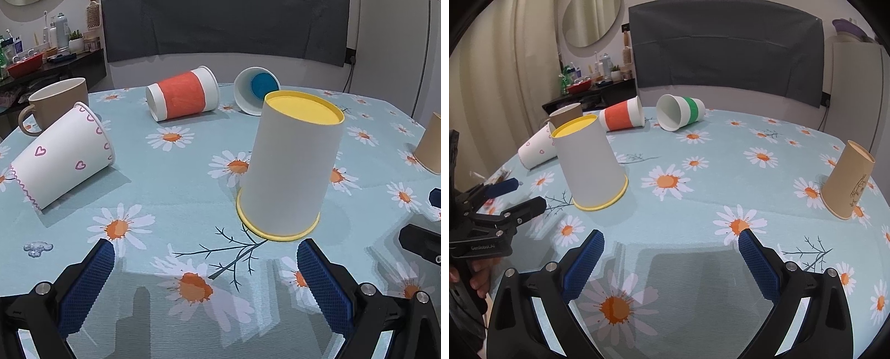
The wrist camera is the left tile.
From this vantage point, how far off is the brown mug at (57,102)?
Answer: 0.241 m
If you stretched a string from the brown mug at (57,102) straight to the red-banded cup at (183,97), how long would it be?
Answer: 0.179 m
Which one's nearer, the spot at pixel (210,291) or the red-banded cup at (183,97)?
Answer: the spot at pixel (210,291)
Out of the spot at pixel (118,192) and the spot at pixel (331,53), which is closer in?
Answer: the spot at pixel (118,192)
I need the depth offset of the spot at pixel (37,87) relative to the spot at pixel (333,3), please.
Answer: -0.147 m
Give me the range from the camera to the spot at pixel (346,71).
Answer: 0.982 m
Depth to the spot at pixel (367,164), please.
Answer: 0.252 m
